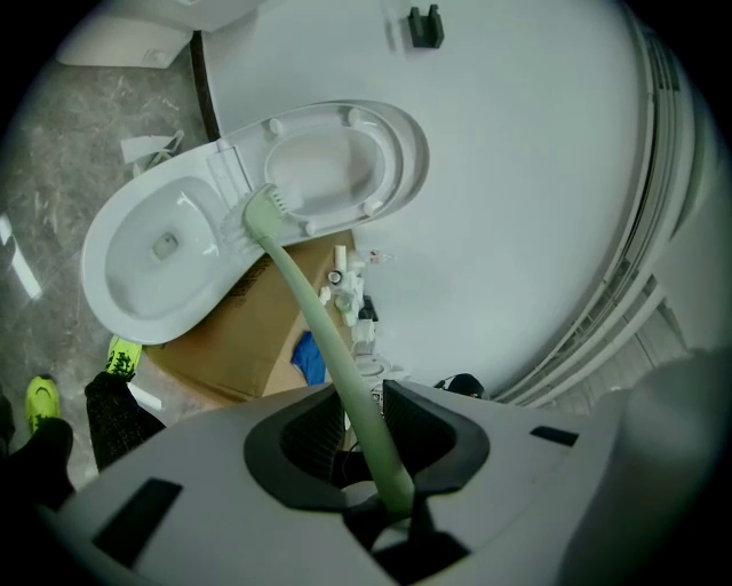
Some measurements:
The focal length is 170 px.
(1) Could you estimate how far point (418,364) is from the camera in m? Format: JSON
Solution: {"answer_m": 1.669}
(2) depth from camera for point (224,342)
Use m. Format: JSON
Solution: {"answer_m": 0.336}
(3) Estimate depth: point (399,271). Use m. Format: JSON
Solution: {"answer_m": 0.979}
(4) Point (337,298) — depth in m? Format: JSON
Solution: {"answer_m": 0.696}
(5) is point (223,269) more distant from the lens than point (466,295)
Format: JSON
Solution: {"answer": false}
